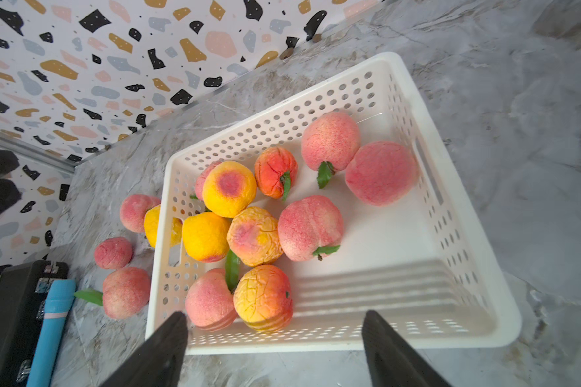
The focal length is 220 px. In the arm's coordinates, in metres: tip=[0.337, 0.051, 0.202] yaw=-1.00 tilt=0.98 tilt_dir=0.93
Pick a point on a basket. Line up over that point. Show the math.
Basket: pixel (340, 342)
Where the gripper would land: (353, 313)
Error right in the image ≈ 0.000 m
Error up in the image ≈ -0.018 m
Image right, in the arm's axes = (cos(yaw), sin(yaw)) = (cos(-1.00), sin(-1.00)) = (0.540, -0.841)
Image up, in the arm's axes = (-sin(yaw), cos(yaw)) = (0.841, 0.540)
Move = error right × image right + error up × image up = 0.000 × (0.540, -0.841) + (-0.018) × (0.841, 0.540) = (-0.015, -0.010) m
Goal = tip + move = (0.337, 0.051) + (-0.015, -0.010) = (0.322, 0.041) m
Length of the move = √((-0.015)² + (-0.010)²) = 0.018 m
Lined up before moving (within 0.02 m)? 0.018 < 0.02, so yes
